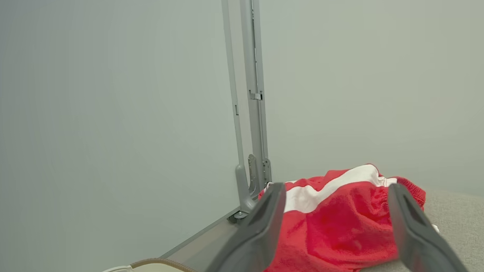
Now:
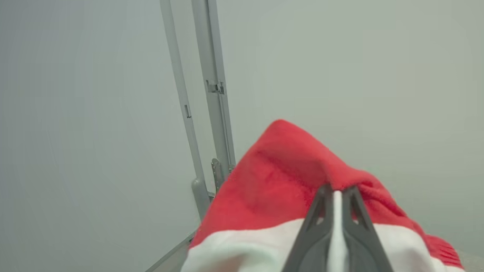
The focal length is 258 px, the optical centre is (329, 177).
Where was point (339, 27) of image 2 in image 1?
[350, 44]
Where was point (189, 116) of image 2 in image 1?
[237, 114]
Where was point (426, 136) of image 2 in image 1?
[419, 121]
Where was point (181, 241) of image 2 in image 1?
[222, 216]
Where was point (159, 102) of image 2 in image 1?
[219, 100]
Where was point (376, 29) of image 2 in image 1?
[376, 43]
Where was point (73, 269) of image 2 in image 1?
[152, 216]
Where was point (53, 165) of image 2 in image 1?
[151, 133]
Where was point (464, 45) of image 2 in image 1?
[441, 49]
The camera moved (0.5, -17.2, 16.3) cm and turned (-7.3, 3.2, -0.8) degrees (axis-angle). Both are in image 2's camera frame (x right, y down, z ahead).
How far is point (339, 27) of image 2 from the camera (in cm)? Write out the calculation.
Same point in image 1: (350, 44)
Lens distortion: small
With the camera's turn undone = (350, 44) rotated by (7.3, -3.2, 0.8) degrees = (339, 0)
Shift in y = 0 - 27 = -27 px
Pixels from centre = 0 - 177 = -177 px
Depth = (focal length * move down - pixels from centre * move ahead) / shift = (258 * (-17.2) - (-177) * 16.3) / (-27) = (-4437.6 - (-2885.1)) / (-27) = -1552.5 / (-27) = 57.5 cm
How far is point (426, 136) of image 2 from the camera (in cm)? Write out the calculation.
Same point in image 1: (419, 121)
Lens distortion: small
With the camera's turn undone = (419, 121) rotated by (7.3, -3.2, 0.8) degrees = (407, 88)
Shift in y = 88 - 136 = -48 px
Pixels from centre = 88 - 177 = -89 px
Depth = (focal length * move down - pixels from centre * move ahead) / shift = (258 * (-17.2) - (-89) * 16.3) / (-48) = (-4437.6 - (-1450.7)) / (-48) = -2986.9 / (-48) = 62.2 cm
